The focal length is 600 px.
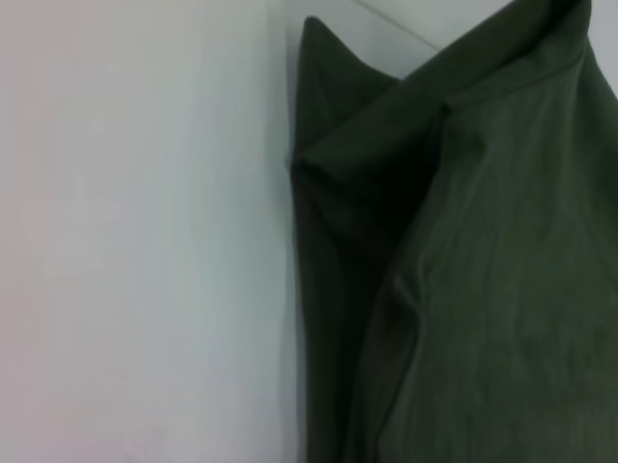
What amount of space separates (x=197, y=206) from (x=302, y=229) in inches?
1.65

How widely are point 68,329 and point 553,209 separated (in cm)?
21.1

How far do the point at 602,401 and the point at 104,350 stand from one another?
0.246 metres

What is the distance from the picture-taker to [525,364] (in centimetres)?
27.7

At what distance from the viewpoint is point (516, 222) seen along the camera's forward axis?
270 mm

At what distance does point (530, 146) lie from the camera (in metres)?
0.242

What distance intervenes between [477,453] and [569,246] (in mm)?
120

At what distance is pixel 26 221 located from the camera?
17.4cm

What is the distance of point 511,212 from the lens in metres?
0.263

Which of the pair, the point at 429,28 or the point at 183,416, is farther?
the point at 429,28

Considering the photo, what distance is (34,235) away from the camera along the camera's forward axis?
0.174 metres

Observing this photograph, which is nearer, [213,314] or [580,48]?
[213,314]

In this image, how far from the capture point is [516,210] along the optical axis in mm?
264

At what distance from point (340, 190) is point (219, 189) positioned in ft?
0.160

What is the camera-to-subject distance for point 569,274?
314mm

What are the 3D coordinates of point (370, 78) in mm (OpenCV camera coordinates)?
(28, -69, 275)

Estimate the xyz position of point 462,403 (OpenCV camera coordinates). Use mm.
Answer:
(62, 69, 244)

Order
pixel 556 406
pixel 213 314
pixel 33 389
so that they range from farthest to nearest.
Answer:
pixel 556 406 → pixel 213 314 → pixel 33 389

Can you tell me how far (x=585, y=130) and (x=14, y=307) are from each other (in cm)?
23.2

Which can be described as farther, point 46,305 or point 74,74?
point 74,74

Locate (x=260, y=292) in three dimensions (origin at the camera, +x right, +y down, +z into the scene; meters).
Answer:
(-0.017, 0.022, 0.212)

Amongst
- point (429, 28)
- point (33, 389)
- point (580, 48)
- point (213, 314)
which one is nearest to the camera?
point (33, 389)

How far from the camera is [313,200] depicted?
0.765 feet
